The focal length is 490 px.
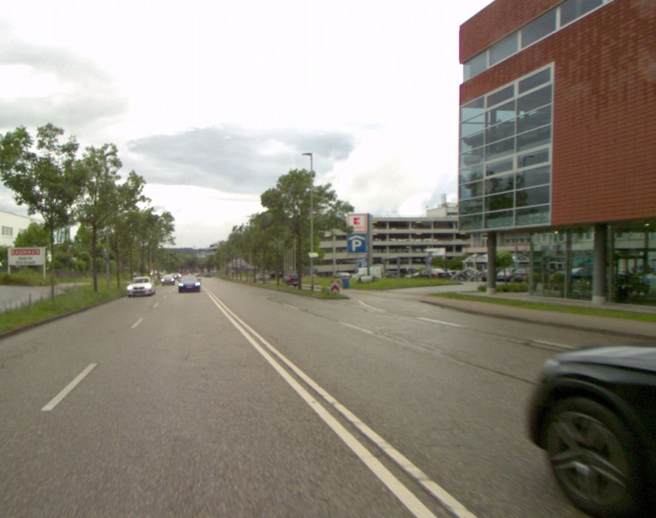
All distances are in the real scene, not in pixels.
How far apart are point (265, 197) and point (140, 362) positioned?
31.9 meters

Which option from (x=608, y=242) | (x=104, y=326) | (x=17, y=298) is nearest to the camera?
(x=104, y=326)

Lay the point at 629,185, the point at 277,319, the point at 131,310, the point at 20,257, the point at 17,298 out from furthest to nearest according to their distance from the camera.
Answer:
the point at 20,257 > the point at 629,185 > the point at 17,298 > the point at 131,310 > the point at 277,319

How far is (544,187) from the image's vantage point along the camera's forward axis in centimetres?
3038

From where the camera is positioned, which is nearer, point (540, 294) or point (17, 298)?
point (17, 298)

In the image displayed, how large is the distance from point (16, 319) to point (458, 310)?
18605 millimetres

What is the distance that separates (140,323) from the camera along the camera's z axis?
15.6 metres

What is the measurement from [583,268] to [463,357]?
2300 centimetres

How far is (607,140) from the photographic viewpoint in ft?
89.1

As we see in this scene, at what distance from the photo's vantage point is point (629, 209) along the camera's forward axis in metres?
26.2

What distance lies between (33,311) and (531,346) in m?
15.6

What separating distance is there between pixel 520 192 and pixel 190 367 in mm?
27086

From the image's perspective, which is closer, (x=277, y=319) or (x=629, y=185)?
(x=277, y=319)

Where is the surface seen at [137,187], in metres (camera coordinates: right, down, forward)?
(-11.61, -4.43, 28.21)

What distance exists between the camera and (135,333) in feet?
42.3

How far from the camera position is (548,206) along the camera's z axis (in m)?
30.0

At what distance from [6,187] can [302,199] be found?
1090 inches

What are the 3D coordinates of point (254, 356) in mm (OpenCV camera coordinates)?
(-1510, 1968, 9793)

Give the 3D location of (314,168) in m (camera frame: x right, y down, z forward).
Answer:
(-1.40, -6.73, 37.85)

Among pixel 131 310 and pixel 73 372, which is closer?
pixel 73 372

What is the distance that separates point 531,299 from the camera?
33129mm

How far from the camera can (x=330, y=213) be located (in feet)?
136

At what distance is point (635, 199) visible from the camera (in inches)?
1021
